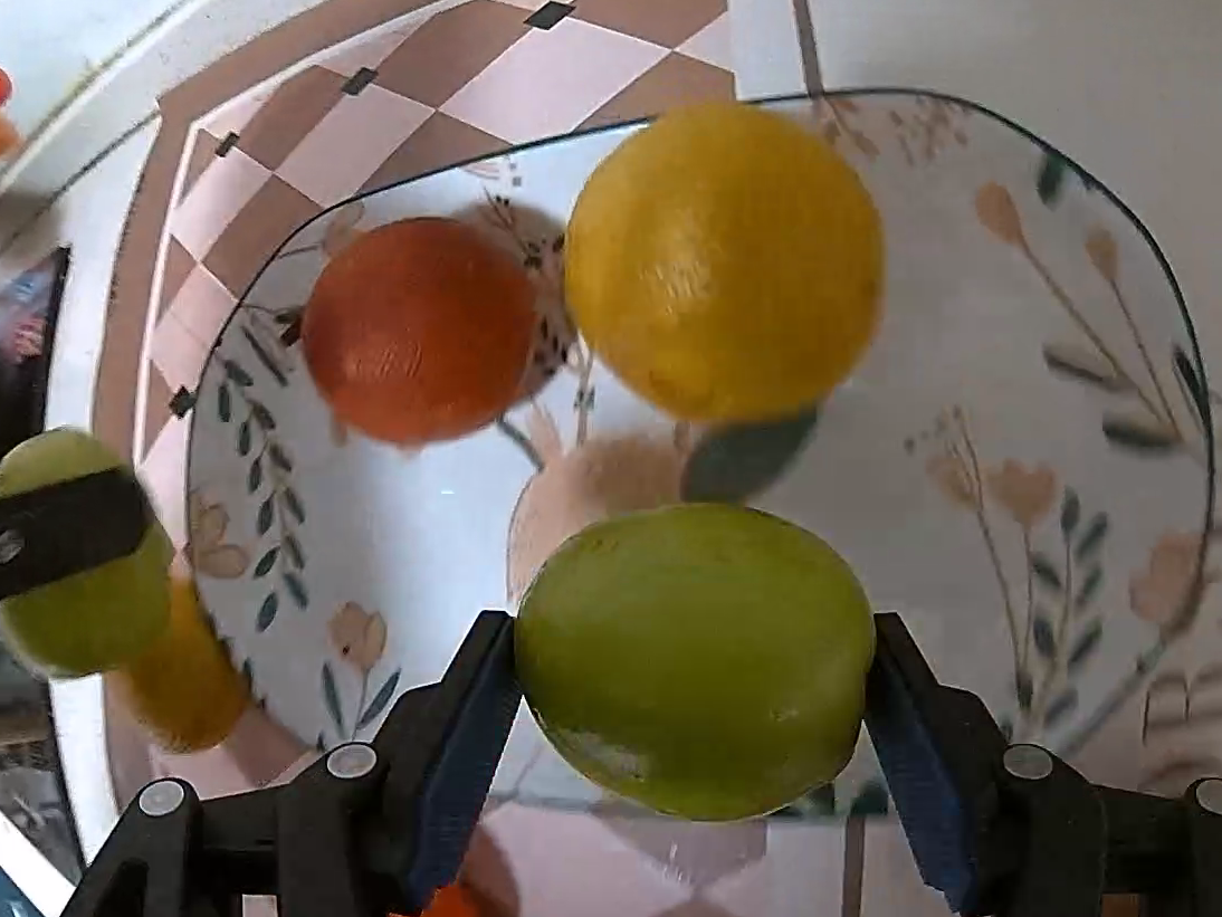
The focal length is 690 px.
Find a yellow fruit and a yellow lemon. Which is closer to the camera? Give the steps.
Yellow fruit: at (182, 678), depth ≈ 15.9 cm
Yellow lemon: at (723, 258), depth ≈ 10.8 cm
Depths: 10.8 < 15.9
Closer to the camera: yellow lemon
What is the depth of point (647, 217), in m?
0.11
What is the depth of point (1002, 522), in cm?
14.4
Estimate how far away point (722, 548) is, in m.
0.09
